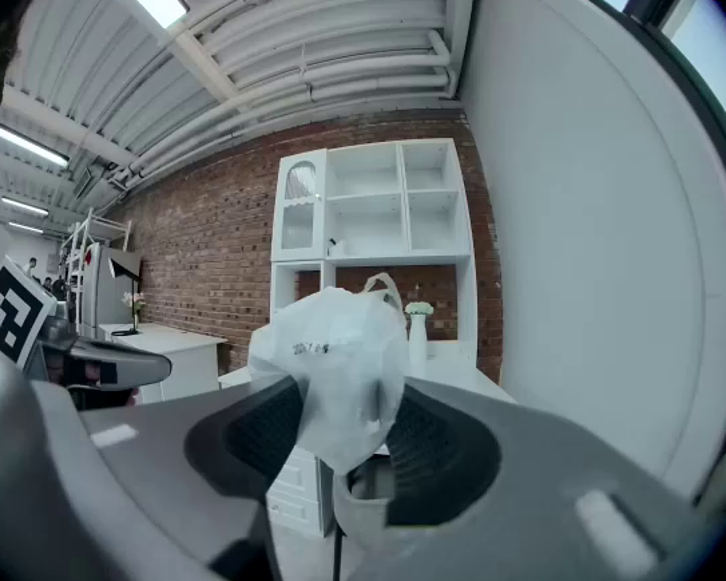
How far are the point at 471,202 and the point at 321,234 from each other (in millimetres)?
977

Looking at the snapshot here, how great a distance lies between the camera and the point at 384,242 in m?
1.15

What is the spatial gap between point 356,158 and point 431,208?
51.8 centimetres

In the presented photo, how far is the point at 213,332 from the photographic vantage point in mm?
1349

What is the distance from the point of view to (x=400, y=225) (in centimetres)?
113.7

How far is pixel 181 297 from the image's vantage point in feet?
4.66

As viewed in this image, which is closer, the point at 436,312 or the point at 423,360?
the point at 423,360

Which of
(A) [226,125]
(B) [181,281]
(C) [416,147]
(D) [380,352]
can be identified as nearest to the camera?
(D) [380,352]

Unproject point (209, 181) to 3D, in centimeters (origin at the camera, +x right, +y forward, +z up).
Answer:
(-145.6, 144.8, 103.1)

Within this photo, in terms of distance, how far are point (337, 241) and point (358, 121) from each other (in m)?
1.04

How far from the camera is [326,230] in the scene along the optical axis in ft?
3.23

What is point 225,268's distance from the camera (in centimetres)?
136.1

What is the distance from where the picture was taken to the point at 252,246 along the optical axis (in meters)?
1.34

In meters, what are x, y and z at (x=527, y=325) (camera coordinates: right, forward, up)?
(0.845, 0.891, -0.191)

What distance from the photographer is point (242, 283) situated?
1.33 metres

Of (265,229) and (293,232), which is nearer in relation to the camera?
(293,232)

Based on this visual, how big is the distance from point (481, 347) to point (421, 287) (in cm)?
52.3

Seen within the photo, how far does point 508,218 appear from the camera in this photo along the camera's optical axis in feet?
3.24

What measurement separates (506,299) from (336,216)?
1135mm

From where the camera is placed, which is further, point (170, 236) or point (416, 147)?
point (170, 236)

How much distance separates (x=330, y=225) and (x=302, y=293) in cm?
48.8

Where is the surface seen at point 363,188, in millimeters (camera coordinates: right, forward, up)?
(7, 1170, 638)

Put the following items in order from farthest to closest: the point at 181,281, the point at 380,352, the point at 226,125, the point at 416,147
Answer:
the point at 181,281
the point at 226,125
the point at 416,147
the point at 380,352
